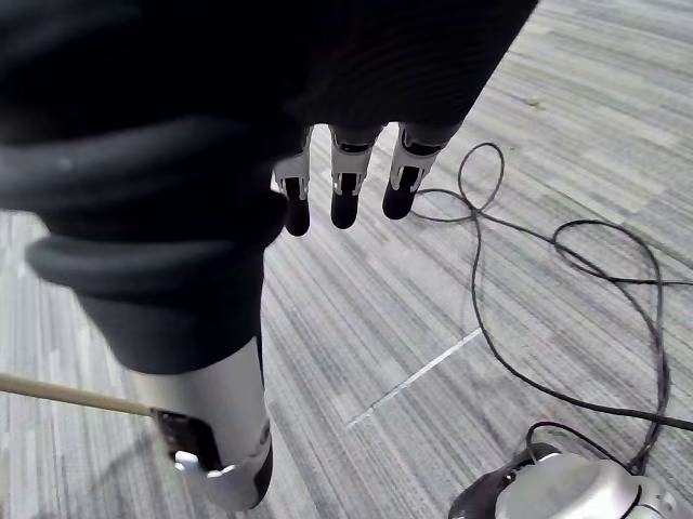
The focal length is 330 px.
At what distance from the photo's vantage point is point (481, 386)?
568mm

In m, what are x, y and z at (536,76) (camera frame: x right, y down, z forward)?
(0.516, -0.503, 0.843)

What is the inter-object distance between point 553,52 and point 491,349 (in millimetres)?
823

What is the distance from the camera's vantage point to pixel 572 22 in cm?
88.6

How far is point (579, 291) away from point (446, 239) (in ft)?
0.847

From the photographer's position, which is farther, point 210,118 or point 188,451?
point 188,451

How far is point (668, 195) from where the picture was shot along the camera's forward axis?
606mm

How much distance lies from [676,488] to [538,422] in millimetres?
176

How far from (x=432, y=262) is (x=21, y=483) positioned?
1.118 meters

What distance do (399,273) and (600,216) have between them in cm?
39.7

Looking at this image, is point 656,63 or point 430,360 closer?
point 430,360

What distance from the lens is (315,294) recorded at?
30.25 inches

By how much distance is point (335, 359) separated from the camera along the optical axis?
0.673m

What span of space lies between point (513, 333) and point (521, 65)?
746 mm

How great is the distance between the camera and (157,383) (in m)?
0.059

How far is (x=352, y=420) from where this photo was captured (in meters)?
0.603

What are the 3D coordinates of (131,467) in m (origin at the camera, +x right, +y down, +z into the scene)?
(-0.438, 0.422, 0.700)

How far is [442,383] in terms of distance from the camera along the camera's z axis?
1.935 feet

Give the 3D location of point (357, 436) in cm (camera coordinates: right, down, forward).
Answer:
(3.8, 29.6, 58.6)

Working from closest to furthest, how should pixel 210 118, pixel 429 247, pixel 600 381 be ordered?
pixel 210 118
pixel 600 381
pixel 429 247

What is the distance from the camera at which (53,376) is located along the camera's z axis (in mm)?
919

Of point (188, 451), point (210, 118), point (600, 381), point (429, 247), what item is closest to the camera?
point (210, 118)

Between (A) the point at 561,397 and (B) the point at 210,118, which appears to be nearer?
(B) the point at 210,118
